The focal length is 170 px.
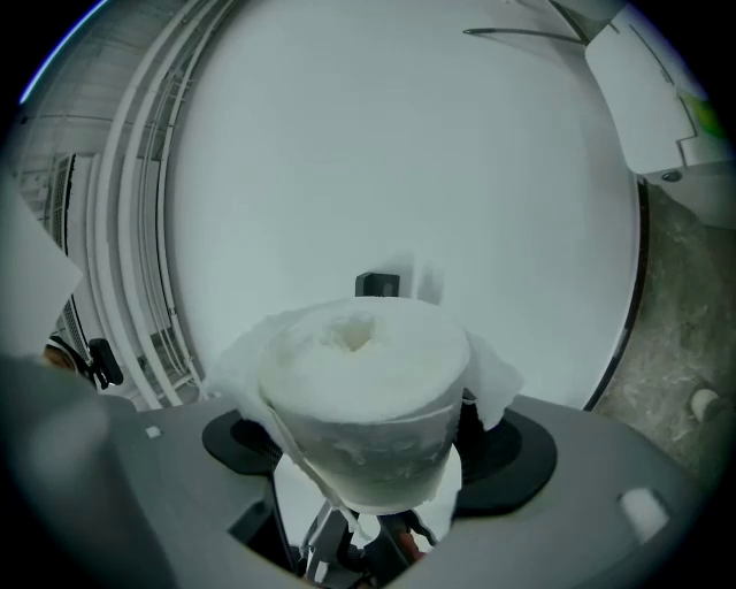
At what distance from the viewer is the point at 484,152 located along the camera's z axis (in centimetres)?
30.6

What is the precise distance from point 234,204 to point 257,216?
0.469ft

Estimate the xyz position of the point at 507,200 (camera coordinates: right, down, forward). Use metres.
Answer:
(0.344, -0.235, 0.333)

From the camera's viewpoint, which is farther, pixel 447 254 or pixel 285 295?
pixel 285 295

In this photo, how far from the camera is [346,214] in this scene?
43.2 cm

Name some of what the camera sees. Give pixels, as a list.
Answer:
- full white toilet paper roll (362,392)

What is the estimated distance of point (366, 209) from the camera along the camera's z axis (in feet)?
1.372

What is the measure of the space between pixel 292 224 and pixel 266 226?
0.109 metres

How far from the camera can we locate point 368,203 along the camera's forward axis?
0.411 m

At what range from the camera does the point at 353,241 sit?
45.0 cm

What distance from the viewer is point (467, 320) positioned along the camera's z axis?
0.451m

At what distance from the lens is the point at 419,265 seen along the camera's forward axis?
436 mm

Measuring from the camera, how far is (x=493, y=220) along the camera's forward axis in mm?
358

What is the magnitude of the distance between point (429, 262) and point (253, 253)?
575 mm

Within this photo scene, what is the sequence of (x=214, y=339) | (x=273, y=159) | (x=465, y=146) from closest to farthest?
(x=465, y=146)
(x=273, y=159)
(x=214, y=339)

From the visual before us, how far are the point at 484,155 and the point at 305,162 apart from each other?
0.475 meters

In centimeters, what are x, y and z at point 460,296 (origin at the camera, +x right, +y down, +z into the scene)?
(24.5, 0.3, 43.6)
